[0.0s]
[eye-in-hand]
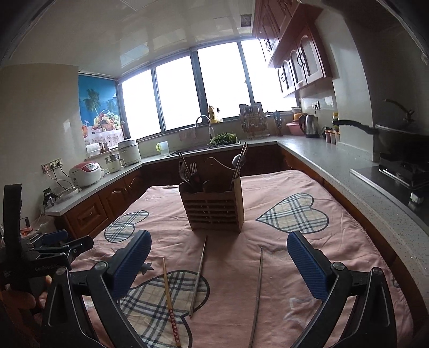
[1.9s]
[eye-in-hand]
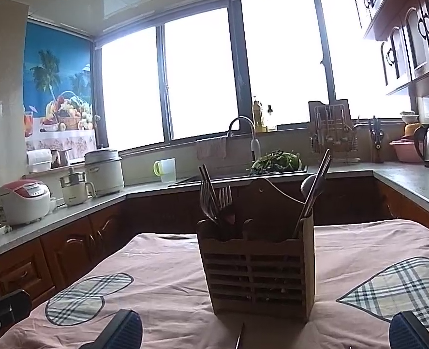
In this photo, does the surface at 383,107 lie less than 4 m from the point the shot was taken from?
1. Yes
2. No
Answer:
1.
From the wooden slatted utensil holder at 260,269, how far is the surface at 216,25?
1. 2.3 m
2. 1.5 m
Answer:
1.
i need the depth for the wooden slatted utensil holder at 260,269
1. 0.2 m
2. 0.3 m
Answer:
2.
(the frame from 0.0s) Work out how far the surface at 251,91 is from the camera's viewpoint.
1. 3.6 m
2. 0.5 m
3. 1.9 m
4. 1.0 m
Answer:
3.
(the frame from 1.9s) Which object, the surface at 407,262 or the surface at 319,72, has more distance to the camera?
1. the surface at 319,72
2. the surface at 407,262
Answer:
1.
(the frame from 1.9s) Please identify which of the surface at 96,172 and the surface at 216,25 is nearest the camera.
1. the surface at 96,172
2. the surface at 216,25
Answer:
1.
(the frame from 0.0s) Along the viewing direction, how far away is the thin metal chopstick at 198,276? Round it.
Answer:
0.3 m
